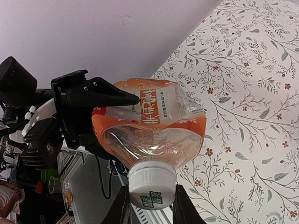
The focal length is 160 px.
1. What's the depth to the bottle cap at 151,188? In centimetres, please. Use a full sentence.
The z-distance from the camera to the bottle cap at 151,188 is 7.8 centimetres.
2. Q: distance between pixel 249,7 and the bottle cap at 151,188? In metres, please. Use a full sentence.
In the real scene, pixel 249,7 and the bottle cap at 151,188 are separated by 0.628 metres, point to point.
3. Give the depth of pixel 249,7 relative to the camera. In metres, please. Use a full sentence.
From the viewpoint of this photo, pixel 249,7 is 0.402 metres away.
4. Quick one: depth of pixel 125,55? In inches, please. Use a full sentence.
Pixel 125,55 lies at roughly 21.5 inches from the camera.
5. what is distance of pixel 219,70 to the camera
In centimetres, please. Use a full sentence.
The distance from the camera to pixel 219,70 is 40.7 centimetres.
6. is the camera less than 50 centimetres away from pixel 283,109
yep
